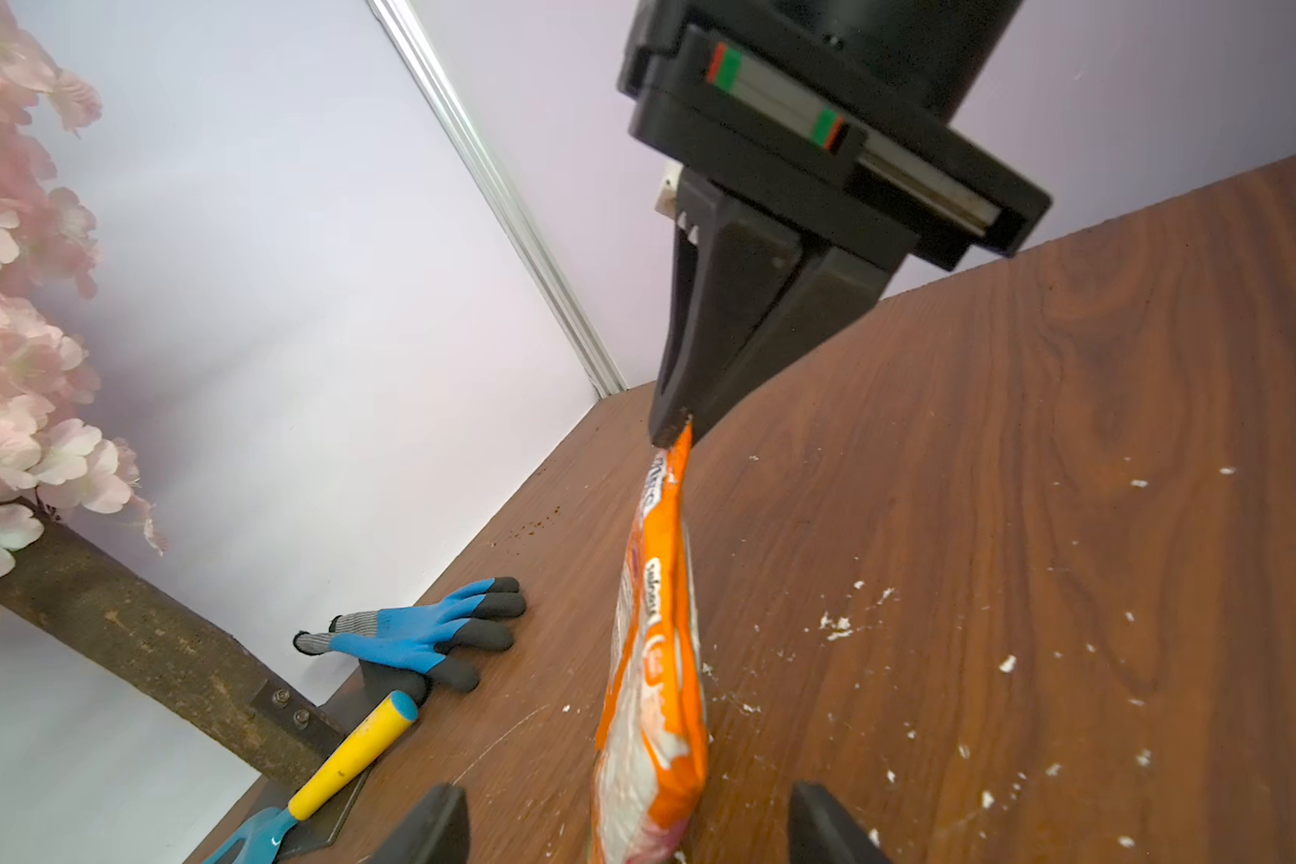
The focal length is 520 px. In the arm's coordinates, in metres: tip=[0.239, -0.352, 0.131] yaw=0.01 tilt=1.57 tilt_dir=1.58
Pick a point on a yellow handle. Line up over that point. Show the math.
Yellow handle: at (397, 714)
Where the gripper would land: below the picture
Gap right in the picture ≈ -0.232 m
Gap up in the picture ≈ 0.187 m
Picture right, in the arm's axes = (cos(yaw), sin(yaw)) = (cos(0.01), sin(0.01)) = (1.000, 0.010)
Picture up, in the arm's axes = (-sin(yaw), cos(yaw)) = (-0.010, 1.000)
Move = gap right × picture right + gap up × picture up = -0.232 × (1.000, 0.010) + 0.187 × (-0.010, 1.000) = (-0.234, 0.185) m
New position = tip + move = (0.239, -0.352) + (-0.234, 0.185) = (0.005, -0.167) m
Distance to move = √((-0.234)² + 0.185²) = 0.298 m
Lined up before moving (within 0.02 m)? 0.298 ≥ 0.02, so no
